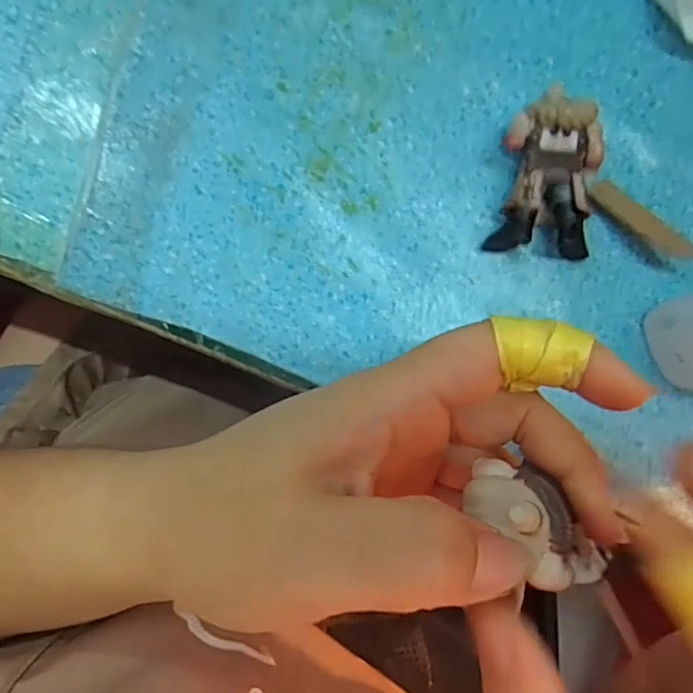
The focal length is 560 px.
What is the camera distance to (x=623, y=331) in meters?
0.217

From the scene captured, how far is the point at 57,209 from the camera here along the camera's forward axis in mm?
209

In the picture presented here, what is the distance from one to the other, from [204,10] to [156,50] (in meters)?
0.022

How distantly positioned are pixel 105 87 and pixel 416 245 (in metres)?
0.126

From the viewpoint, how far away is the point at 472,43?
213mm

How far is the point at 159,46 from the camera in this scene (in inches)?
8.23

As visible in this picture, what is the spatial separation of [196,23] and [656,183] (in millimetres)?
181

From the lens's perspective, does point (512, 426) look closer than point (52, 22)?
Yes

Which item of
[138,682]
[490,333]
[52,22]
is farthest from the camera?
[52,22]

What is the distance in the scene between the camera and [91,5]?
0.687 feet

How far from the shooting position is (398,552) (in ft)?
0.356

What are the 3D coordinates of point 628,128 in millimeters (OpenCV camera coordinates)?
(106, -81, 214)

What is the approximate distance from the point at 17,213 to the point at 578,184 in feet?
0.661

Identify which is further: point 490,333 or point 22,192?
point 22,192

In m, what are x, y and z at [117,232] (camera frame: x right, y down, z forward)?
(-0.084, -0.041, 0.210)

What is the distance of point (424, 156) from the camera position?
0.214 metres

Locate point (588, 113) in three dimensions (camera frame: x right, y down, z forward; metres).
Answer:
(0.082, -0.079, 0.194)

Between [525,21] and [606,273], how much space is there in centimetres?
9.8

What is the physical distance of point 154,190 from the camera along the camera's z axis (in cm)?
21.1

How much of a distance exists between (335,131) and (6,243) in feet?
0.419

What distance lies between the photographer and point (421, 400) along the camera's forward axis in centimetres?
13.7

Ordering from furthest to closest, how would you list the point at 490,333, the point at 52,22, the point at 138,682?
the point at 52,22 → the point at 138,682 → the point at 490,333

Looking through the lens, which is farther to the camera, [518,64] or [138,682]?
[518,64]
